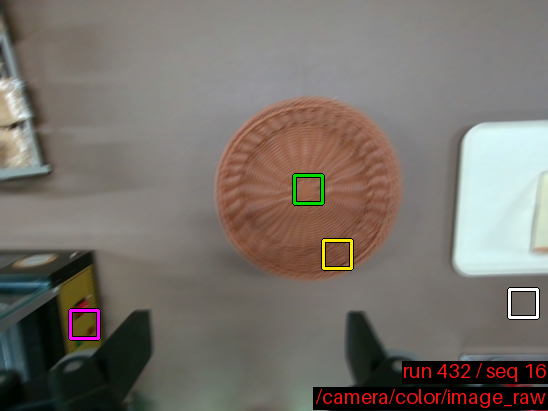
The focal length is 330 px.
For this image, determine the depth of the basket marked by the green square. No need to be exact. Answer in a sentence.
It's 566 millimeters away.
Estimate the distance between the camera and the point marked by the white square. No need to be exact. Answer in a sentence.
It's 609 millimeters away.
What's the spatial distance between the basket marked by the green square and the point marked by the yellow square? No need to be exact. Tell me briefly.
Roughly 122 millimeters.
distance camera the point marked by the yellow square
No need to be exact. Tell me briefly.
Somewhere near 568 millimeters.
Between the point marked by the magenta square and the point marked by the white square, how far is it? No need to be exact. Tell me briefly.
Around 793 millimeters.
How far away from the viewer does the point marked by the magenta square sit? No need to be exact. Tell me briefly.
577 millimeters.
